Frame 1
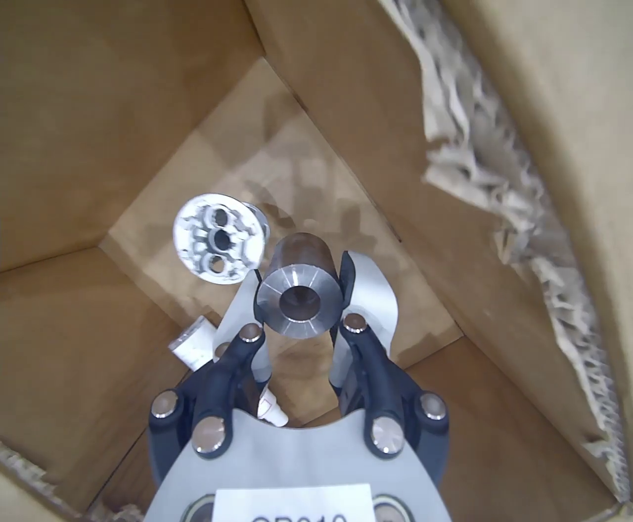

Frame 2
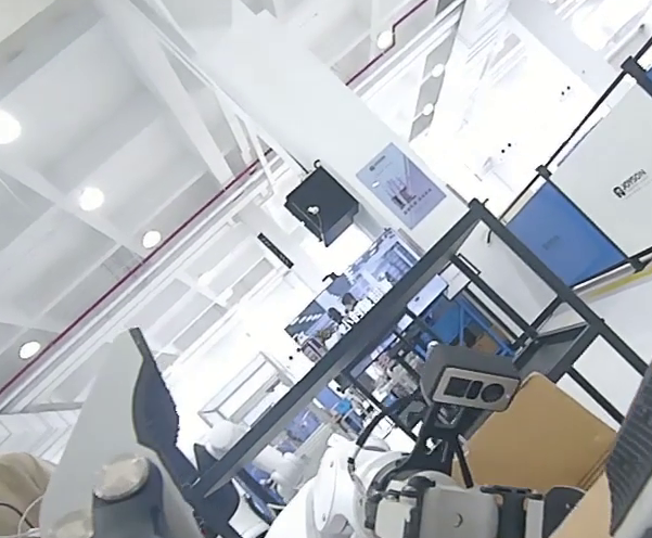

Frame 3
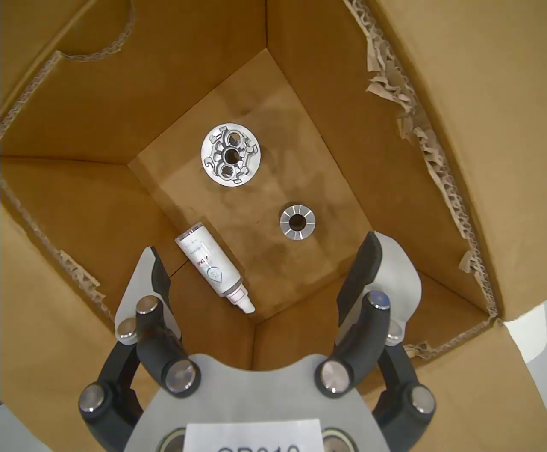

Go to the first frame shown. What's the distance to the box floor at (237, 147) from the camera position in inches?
Close to 7.5 inches.
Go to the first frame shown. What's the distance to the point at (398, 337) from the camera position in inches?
I'd estimate 9.2 inches.
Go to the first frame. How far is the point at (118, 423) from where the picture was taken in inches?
Approximately 6.2 inches.
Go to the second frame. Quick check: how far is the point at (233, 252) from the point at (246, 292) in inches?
Approximately 20.4 inches.
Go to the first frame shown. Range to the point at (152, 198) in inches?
Approximately 8.1 inches.
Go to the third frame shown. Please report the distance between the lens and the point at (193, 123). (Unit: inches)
Estimated at 9.9 inches.
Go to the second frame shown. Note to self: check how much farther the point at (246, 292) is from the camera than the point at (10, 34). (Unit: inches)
Around 94.4 inches deeper.
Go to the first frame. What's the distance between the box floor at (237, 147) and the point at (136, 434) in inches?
Straight line: 8.8 inches.
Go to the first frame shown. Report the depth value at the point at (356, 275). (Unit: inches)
I'd say 4.0 inches.
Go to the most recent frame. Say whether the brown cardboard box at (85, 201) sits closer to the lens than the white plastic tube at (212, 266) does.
yes
